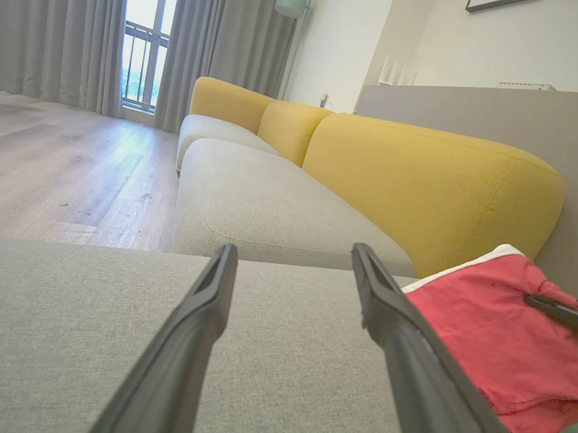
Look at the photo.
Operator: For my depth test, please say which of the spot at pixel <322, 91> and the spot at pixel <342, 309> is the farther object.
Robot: the spot at pixel <322, 91>
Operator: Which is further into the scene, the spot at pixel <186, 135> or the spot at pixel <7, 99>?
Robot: the spot at pixel <7, 99>
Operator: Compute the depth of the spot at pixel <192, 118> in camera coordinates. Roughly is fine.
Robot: about 2.2 m
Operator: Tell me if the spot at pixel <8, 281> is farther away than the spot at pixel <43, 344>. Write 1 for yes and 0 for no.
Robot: 1
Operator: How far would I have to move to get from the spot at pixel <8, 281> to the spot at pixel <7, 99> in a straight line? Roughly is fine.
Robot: about 3.3 m
